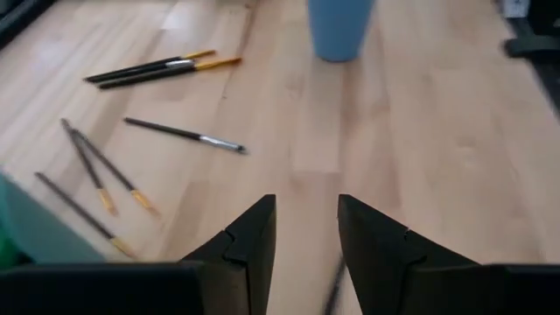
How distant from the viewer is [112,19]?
45.8 cm

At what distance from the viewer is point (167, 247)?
22.9cm

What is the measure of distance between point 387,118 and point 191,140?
7.86 inches

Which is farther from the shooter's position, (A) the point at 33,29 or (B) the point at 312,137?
(A) the point at 33,29

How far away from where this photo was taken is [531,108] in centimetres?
27.1

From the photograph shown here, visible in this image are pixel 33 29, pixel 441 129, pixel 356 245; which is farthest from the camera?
pixel 33 29

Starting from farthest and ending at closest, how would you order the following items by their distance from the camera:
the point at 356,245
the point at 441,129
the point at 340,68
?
the point at 340,68 → the point at 441,129 → the point at 356,245

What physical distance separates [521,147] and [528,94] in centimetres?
7.3

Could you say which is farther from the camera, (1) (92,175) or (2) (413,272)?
(1) (92,175)

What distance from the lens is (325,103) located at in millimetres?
302

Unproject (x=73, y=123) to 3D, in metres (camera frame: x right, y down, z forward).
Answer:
(-0.243, -0.042, 0.325)

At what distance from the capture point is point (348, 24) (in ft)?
0.952

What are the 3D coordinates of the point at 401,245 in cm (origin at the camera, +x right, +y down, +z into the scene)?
(2.8, 2.0, 6.5)

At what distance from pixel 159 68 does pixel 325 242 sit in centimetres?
30.0

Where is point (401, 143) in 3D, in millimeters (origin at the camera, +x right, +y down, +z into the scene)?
(111, -16, 263)

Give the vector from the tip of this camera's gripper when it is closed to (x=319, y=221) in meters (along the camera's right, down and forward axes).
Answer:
(0.020, 0.031, 0.119)

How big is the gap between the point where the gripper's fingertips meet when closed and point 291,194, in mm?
135

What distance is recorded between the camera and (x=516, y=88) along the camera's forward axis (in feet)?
0.941

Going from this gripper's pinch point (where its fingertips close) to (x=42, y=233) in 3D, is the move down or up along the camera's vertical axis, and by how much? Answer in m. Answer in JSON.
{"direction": "down", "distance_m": 0.019}

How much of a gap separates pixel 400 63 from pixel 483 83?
0.087m

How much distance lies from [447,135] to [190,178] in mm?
244

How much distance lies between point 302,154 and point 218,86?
14.3 cm

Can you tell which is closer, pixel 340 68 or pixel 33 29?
pixel 340 68

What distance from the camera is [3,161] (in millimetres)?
302

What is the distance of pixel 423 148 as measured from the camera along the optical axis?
0.845 ft

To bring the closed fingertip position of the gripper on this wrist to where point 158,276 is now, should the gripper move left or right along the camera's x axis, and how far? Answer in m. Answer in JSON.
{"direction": "left", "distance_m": 0.025}

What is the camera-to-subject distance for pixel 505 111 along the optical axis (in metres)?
0.272
